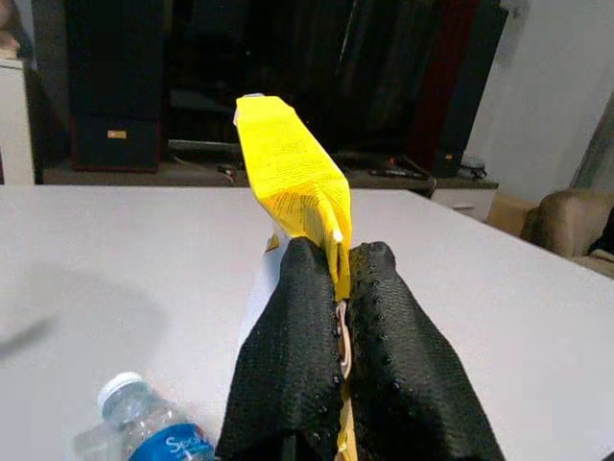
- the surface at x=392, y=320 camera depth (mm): 67
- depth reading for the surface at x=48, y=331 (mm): 314
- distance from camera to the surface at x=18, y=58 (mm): 1005
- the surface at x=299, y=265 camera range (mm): 79
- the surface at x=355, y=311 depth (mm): 75
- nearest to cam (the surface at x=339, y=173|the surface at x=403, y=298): surface at x=403, y=298
